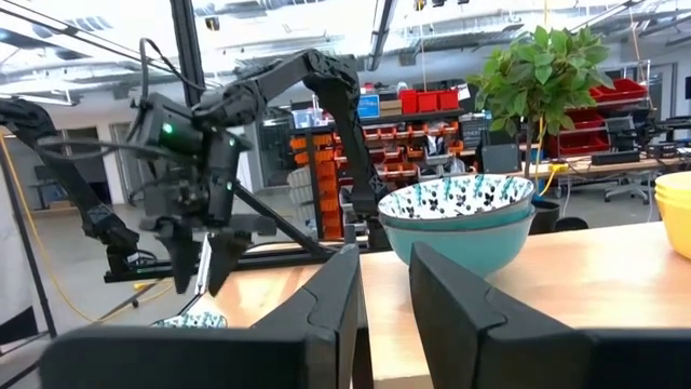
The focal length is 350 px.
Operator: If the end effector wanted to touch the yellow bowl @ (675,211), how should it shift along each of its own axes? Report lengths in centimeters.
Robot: right: 24.5, then down: 4.8, then forward: 15.3
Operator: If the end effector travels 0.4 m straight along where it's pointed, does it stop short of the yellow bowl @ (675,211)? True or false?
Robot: False
